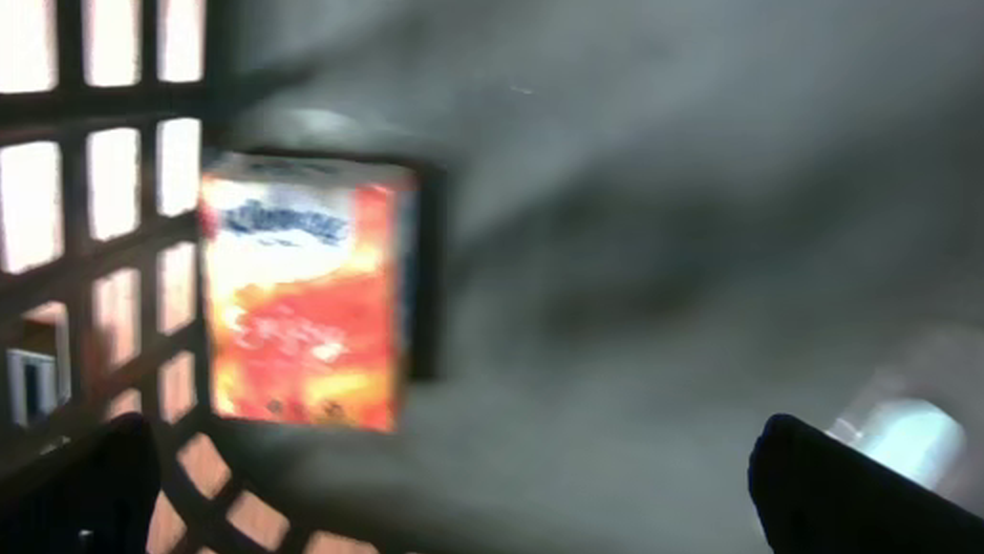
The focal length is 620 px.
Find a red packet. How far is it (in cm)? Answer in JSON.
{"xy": [300, 216], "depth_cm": 15.5}
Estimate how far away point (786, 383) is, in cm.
18.1
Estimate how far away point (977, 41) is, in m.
0.15
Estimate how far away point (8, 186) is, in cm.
11.6
